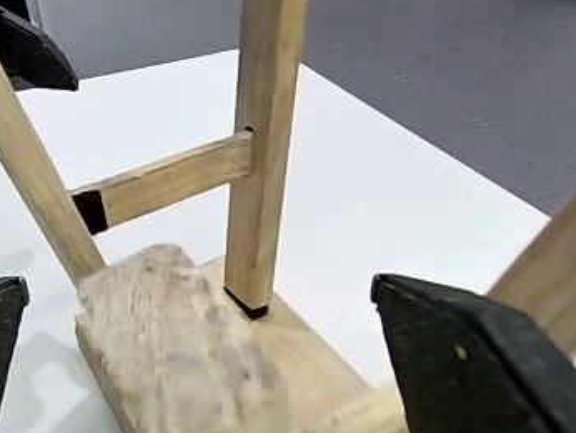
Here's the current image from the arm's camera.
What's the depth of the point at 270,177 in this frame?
Its depth is about 27.7 centimetres.
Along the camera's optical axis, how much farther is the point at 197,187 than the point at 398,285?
15.8 centimetres more distance.
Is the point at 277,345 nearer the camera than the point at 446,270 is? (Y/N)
Y
